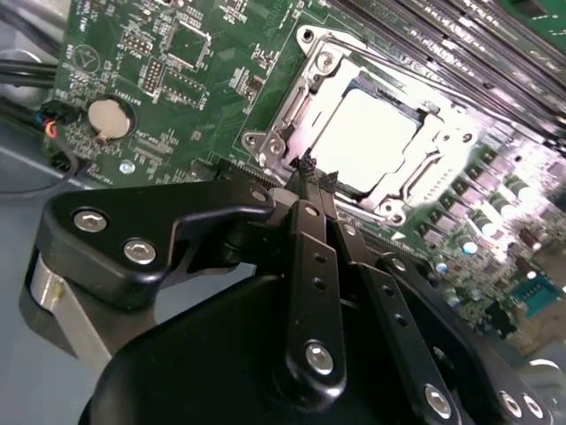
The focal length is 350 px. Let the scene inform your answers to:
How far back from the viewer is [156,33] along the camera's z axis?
0.156m

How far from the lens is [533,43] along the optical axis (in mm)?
151

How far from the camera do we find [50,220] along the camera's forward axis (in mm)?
68

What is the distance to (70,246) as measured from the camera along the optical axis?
6.7cm

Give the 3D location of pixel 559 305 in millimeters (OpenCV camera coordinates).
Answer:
(169, 58, 210)

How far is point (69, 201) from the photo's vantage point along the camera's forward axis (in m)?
0.074

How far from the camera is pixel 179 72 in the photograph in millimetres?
164

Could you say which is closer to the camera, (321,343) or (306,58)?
(321,343)

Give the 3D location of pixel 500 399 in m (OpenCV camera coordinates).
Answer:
(0.048, 0.041, 0.076)

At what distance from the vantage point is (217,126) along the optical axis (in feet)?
0.580

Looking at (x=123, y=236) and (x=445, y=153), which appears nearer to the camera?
(x=123, y=236)

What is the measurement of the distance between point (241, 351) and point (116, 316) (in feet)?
0.085

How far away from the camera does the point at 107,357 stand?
0.203ft

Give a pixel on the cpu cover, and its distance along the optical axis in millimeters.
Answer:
(297, 102), 163 millimeters

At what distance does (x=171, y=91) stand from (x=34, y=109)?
0.088 metres

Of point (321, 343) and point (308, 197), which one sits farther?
point (308, 197)

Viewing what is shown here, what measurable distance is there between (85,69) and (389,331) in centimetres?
17.3

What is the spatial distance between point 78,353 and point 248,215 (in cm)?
5.5
